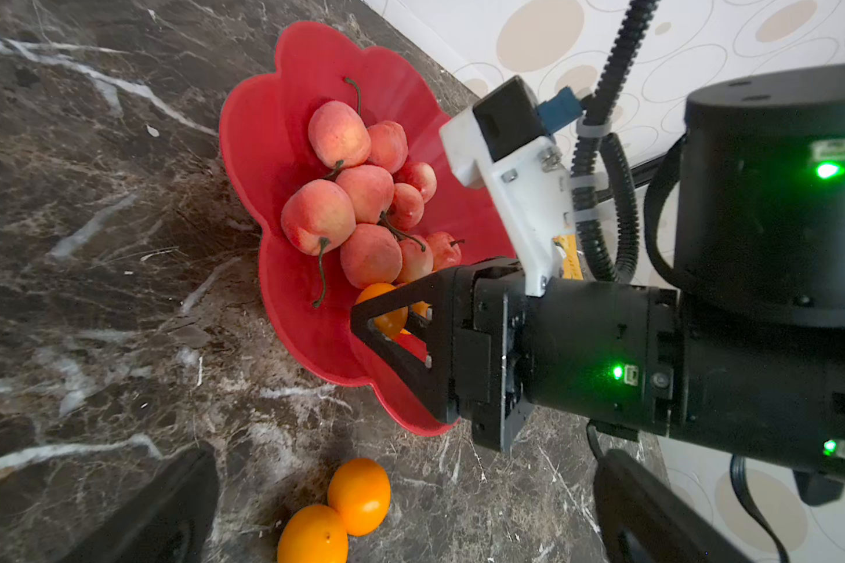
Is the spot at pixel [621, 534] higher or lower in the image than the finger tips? Lower.
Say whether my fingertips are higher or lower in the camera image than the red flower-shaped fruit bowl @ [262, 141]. Lower.
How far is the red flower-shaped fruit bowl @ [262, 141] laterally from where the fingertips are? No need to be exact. 8 cm to the left.
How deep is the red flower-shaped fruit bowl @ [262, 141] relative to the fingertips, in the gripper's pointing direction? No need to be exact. Roughly 15 cm.
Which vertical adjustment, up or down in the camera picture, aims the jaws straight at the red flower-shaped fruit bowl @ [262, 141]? Up.
